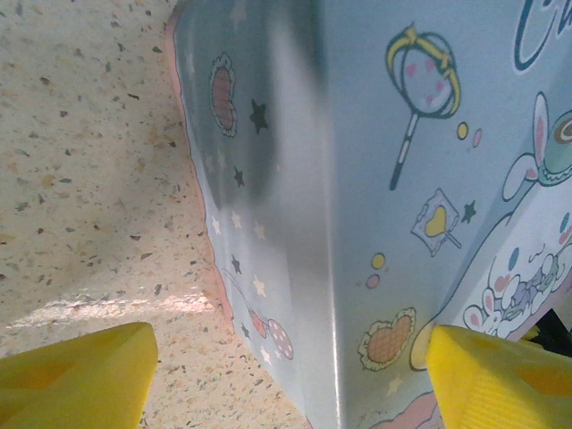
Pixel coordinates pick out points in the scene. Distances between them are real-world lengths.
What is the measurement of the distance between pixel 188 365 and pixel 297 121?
0.122m

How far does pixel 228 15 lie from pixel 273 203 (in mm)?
37

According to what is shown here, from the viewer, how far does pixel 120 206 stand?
10.8 centimetres

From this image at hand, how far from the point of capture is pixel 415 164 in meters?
0.063

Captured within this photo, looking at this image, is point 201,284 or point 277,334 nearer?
point 277,334

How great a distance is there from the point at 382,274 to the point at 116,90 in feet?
0.285

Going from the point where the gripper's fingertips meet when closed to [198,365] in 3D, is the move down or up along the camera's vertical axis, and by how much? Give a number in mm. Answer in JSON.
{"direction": "down", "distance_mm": 29}

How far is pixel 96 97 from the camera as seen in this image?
96 millimetres

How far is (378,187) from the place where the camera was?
0.060 metres

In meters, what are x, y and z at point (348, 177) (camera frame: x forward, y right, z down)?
(0.056, 0.010, -0.006)

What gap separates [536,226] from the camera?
0.109 m

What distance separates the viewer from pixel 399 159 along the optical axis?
0.198 feet

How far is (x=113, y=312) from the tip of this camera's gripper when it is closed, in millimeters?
64

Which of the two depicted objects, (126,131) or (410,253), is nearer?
(410,253)

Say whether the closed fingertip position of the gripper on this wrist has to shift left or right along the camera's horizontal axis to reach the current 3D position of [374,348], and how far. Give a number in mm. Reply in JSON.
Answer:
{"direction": "right", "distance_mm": 18}

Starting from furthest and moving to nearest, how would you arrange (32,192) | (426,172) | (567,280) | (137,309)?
(567,280)
(137,309)
(32,192)
(426,172)

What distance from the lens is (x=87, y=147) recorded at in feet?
0.321

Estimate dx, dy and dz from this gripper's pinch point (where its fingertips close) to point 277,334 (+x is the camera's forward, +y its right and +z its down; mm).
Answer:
(3, -4, -1)

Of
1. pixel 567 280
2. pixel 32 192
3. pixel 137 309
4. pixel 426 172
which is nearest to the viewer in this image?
pixel 426 172

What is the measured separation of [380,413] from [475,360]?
0.031m

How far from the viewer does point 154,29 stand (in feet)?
0.323

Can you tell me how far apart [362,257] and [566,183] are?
0.301 feet

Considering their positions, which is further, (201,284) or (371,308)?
(201,284)

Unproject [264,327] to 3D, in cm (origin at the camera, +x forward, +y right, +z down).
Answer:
(10.4, -0.6, 3.4)

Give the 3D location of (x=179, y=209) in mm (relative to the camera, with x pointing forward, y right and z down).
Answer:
(119, -36, -2)

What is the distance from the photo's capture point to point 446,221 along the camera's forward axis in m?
0.076

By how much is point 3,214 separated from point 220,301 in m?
0.077
